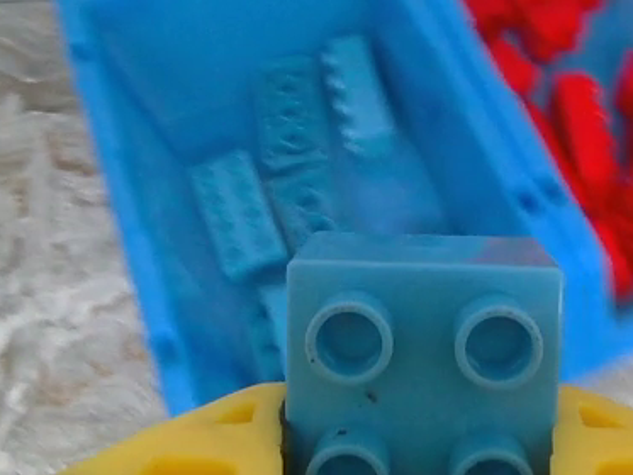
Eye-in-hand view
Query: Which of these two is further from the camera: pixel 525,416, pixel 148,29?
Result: Pixel 148,29.
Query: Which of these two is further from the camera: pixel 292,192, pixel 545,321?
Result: Pixel 292,192.
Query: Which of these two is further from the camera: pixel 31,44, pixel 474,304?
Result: Pixel 31,44.
